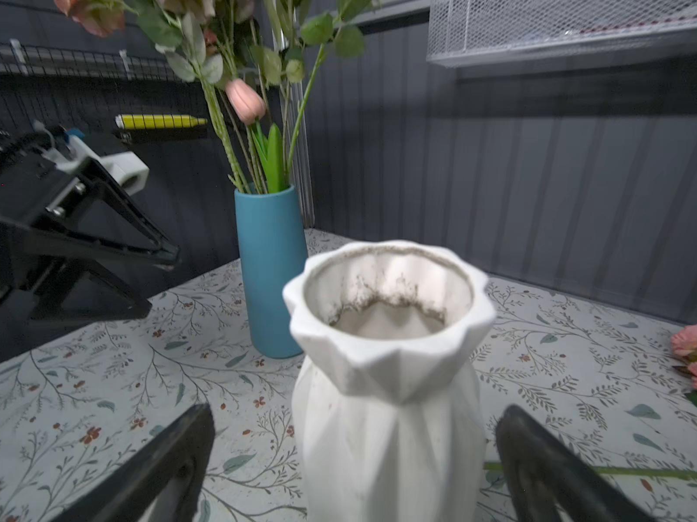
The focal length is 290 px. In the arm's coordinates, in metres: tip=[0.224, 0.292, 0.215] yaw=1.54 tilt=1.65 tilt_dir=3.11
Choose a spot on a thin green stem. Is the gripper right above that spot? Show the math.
Thin green stem: pixel (288, 167)
Spot straight below the gripper: (352, 421)
Error right in the picture ≈ -0.078 m
Error up in the picture ≈ 0.305 m
Picture right, in the arm's axes = (cos(yaw), sin(yaw)) = (cos(1.54), sin(1.54)) = (0.031, 1.000)
Picture up, in the arm's axes = (-sin(yaw), cos(yaw)) = (-1.000, 0.031)
Move = error right × picture right + error up × picture up = -0.078 × (0.031, 1.000) + 0.305 × (-1.000, 0.031) = (-0.307, -0.069) m
Goal = tip + move = (0.224, 0.292) + (-0.307, -0.069) = (-0.083, 0.223) m
Distance to move = √((-0.307)² + (-0.069)²) = 0.315 m
Lined up (within 0.02 m)? 0.315 ≥ 0.02, so no
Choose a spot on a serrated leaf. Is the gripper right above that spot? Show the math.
Serrated leaf: pixel (349, 40)
Spot straight below the gripper: (352, 421)
Error right in the picture ≈ 0.001 m
Error up in the picture ≈ 0.341 m
Picture right, in the arm's axes = (cos(yaw), sin(yaw)) = (cos(1.54), sin(1.54)) = (0.031, 1.000)
Picture up, in the arm's axes = (-sin(yaw), cos(yaw)) = (-1.000, 0.031)
Move = error right × picture right + error up × picture up = 0.001 × (0.031, 1.000) + 0.341 × (-1.000, 0.031) = (-0.341, 0.012) m
Goal = tip + move = (0.224, 0.292) + (-0.341, 0.012) = (-0.117, 0.304) m
Distance to move = √((-0.341)² + 0.012²) = 0.341 m
Lined up (within 0.02 m)? 0.341 ≥ 0.02, so no
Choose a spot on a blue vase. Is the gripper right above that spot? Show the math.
Blue vase: pixel (270, 229)
Spot straight below the gripper: (352, 421)
Error right in the picture ≈ -0.095 m
Error up in the picture ≈ 0.253 m
Picture right, in the arm's axes = (cos(yaw), sin(yaw)) = (cos(1.54), sin(1.54)) = (0.031, 1.000)
Picture up, in the arm's axes = (-sin(yaw), cos(yaw)) = (-1.000, 0.031)
Move = error right × picture right + error up × picture up = -0.095 × (0.031, 1.000) + 0.253 × (-1.000, 0.031) = (-0.256, -0.087) m
Goal = tip + move = (0.224, 0.292) + (-0.256, -0.087) = (-0.032, 0.205) m
Distance to move = √((-0.256)² + (-0.087)²) = 0.270 m
Lined up (within 0.02 m)? 0.270 ≥ 0.02, so no
